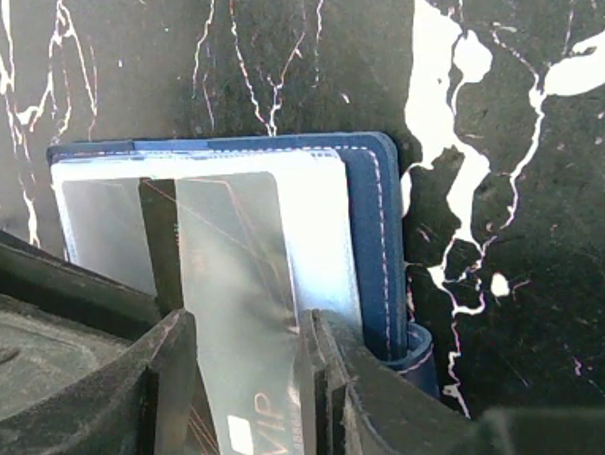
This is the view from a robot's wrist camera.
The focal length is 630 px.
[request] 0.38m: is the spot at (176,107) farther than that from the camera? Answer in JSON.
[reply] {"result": false}
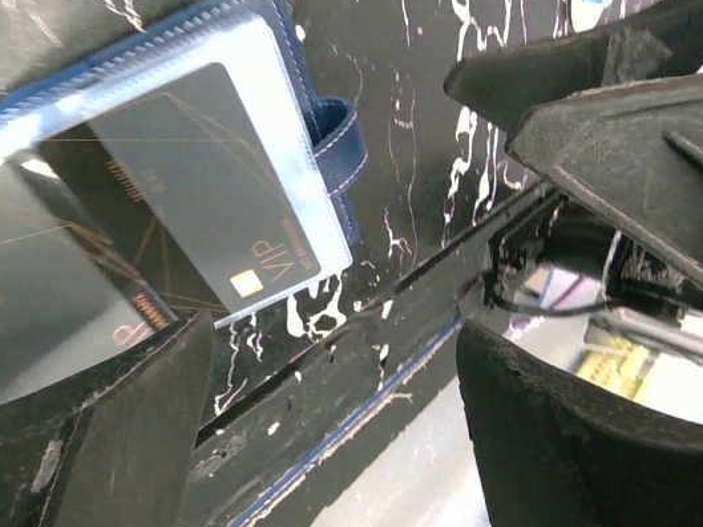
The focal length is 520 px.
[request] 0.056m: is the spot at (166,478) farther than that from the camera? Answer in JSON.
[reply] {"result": true}
